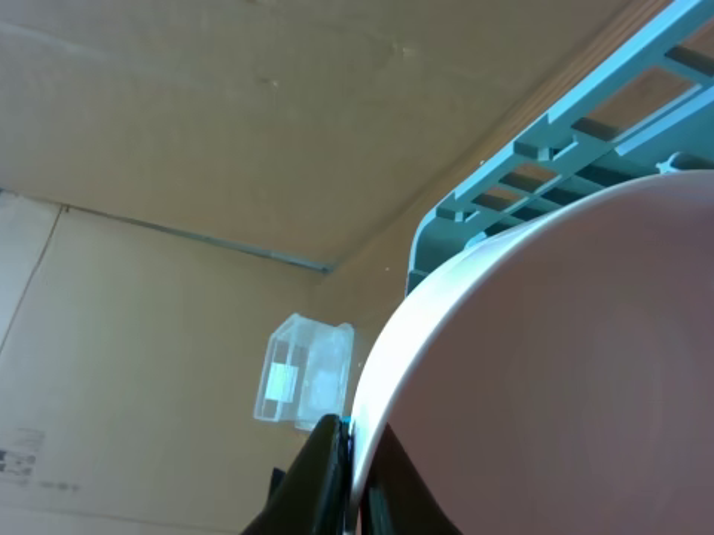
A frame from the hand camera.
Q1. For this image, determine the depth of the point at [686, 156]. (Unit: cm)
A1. Around 23.6 centimetres.

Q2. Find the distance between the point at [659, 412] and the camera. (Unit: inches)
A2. Around 5.4 inches.

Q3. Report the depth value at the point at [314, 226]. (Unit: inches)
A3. Maybe 35.6 inches.

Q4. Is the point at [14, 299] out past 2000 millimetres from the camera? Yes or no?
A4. no

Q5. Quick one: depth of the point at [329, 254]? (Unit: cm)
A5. The point at [329, 254] sits about 104.2 centimetres away.

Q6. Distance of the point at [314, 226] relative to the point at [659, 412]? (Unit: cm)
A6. About 79.3 centimetres.

